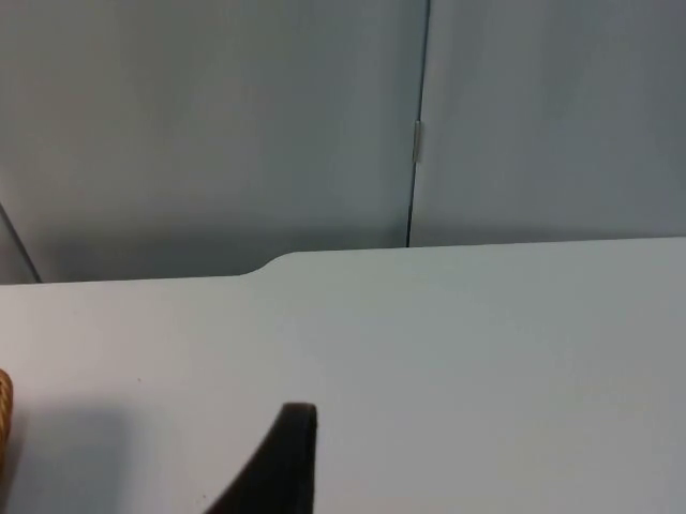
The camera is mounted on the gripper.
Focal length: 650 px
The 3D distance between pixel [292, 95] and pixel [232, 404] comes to 11 inches.
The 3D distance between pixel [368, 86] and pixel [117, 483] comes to 15 inches.
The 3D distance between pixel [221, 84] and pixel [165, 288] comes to 8 inches.
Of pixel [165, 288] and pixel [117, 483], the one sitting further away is pixel [165, 288].
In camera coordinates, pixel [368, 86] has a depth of 22 inches.
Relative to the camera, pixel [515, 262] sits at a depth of 26 inches.
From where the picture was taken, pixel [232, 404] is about 22 inches away.
